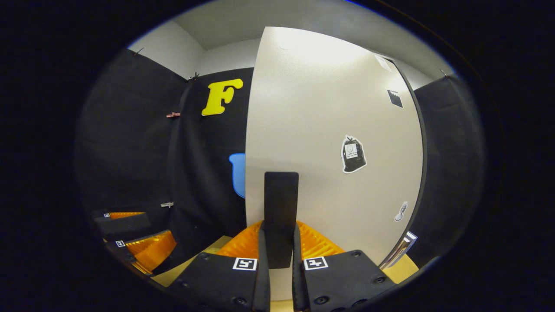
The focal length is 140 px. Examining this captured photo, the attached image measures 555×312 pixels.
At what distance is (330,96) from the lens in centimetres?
16.6

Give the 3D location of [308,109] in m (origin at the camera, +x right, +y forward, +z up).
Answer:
(0.038, 0.165, 0.072)

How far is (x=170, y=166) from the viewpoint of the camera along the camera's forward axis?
736mm

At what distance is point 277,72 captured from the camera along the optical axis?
0.557 feet

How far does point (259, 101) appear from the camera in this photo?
0.168 meters

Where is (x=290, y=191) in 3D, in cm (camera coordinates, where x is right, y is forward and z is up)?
(1.1, 12.1, -3.3)

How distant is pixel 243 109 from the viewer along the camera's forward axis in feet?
2.367

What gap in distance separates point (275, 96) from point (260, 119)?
42 millimetres

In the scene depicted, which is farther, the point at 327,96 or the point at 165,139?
the point at 165,139

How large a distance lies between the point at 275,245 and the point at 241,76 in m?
0.968

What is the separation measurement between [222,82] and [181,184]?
823 mm

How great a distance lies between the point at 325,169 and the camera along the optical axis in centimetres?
16.1

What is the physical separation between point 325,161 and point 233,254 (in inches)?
5.71

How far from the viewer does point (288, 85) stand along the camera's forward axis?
16.8 cm

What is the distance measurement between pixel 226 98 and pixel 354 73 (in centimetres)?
76.9

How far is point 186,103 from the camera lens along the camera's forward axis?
0.771m

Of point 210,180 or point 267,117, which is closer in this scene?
point 267,117

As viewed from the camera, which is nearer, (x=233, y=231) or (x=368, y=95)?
(x=368, y=95)

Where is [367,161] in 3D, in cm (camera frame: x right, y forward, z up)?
(12.2, 16.4, -0.3)

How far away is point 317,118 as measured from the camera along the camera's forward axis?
6.50 inches

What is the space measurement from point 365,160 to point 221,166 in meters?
0.720
